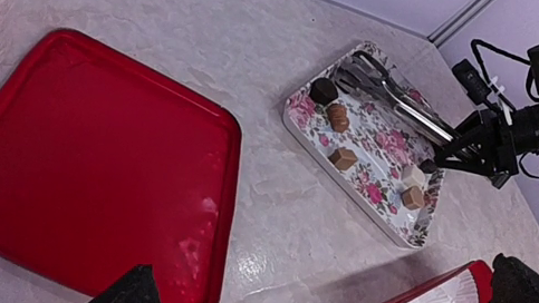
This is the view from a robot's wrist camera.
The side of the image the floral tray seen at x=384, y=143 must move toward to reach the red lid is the left.
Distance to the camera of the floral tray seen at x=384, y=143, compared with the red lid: farther.
